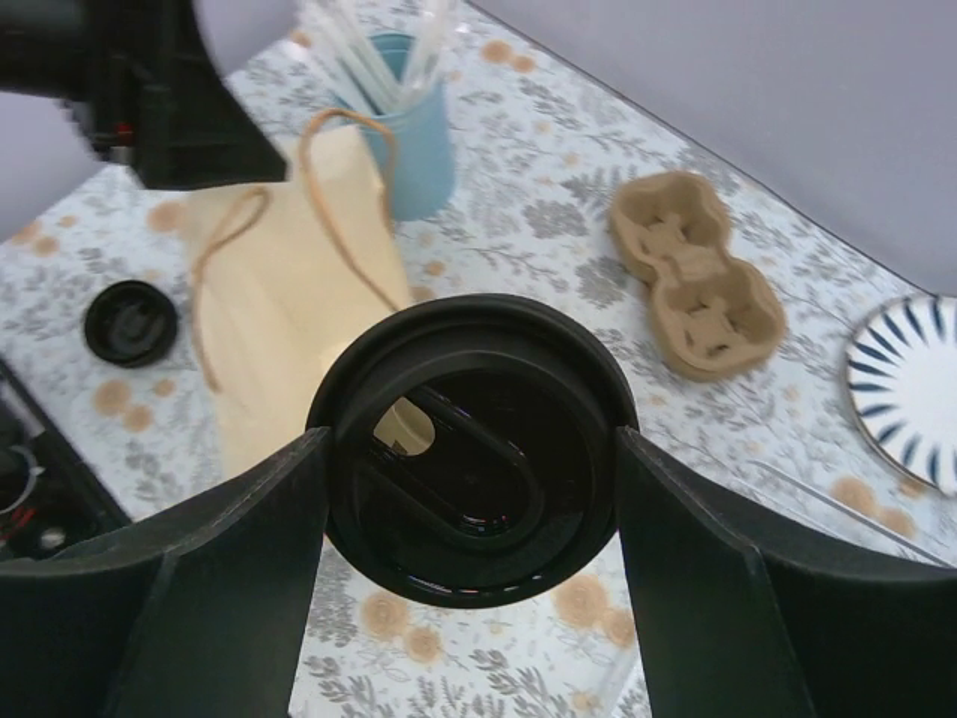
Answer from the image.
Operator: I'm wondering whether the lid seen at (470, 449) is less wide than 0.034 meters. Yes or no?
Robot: No
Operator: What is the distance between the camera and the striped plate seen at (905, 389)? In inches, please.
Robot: 21.9
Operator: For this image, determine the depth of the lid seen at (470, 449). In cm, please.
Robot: 14.4
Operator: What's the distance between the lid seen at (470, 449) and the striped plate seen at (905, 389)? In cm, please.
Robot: 58.2
